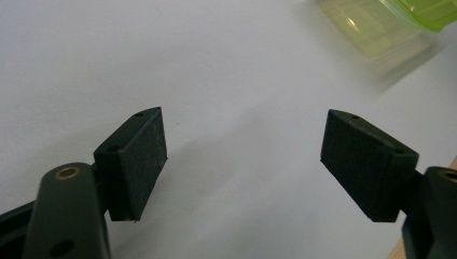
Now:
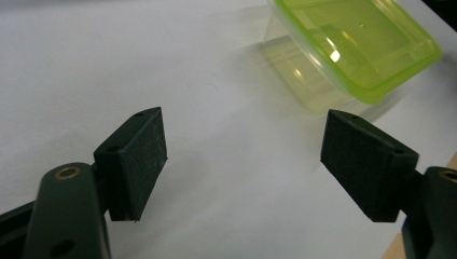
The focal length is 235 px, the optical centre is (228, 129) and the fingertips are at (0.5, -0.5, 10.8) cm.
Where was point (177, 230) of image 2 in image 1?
[179, 225]
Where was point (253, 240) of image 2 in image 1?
[257, 233]
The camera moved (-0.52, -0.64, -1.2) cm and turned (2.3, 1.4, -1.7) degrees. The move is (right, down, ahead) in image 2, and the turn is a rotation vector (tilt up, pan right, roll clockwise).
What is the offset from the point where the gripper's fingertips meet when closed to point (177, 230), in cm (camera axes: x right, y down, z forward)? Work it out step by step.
In image 1: (179, 225)
Lens distortion: small
With the camera's turn undone = (179, 225) rotated by (-2.3, -1.4, 1.7) degrees = (169, 235)
Disparity in x = 169 - 177 = -8 px, too small to triangulate
Depth ≈ 12.1 cm
Right of the camera = (x - centre x) × depth / focal length = (177 - 228) × 12.1 / 235 = -2.6 cm
Down from the camera = (y - centre y) × depth / focal length = (230 - 129) × 12.1 / 235 = 5.2 cm
Offset = (right, down, depth) - fingertips = (-2.6, 5.2, 12.1) - (0.5, -0.5, 10.8) = (-3.1, 5.7, 1.3) cm
Between the fingers? no
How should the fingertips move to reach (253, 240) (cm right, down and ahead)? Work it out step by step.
In image 1: (257, 233)
Lens distortion: small
With the camera's turn undone = (257, 233) rotated by (-2.3, -1.4, 1.7) degrees = (248, 245)
Disparity in x = 248 - 253 = -5 px, too small to triangulate
Depth ≈ 13.2 cm
Right of the camera = (x - centre x) × depth / focal length = (253 - 228) × 13.2 / 235 = 1.4 cm
Down from the camera = (y - centre y) × depth / focal length = (240 - 129) × 13.2 / 235 = 6.2 cm
Offset = (right, down, depth) - fingertips = (1.4, 6.2, 13.2) - (0.5, -0.5, 10.8) = (0.9, 6.7, 2.4) cm
Between the fingers? no
